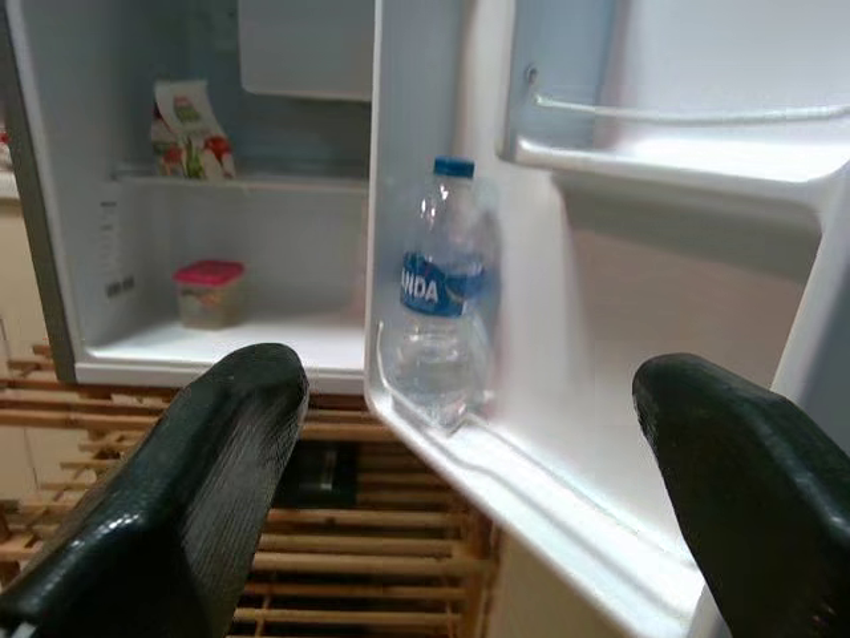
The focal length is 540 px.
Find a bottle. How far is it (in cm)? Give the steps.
Position in the image: (432, 352)
Edges: (433, 178), (433, 423)
Apparent size = 423 - 178 = 245 px
Physical size ≈ 17.8 cm
Distance = focal length · physical size / apparent size = 540 · 17.8 / 245 = 39.2 cm
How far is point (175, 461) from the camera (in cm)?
6.1
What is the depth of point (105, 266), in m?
0.58
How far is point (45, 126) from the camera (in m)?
0.48
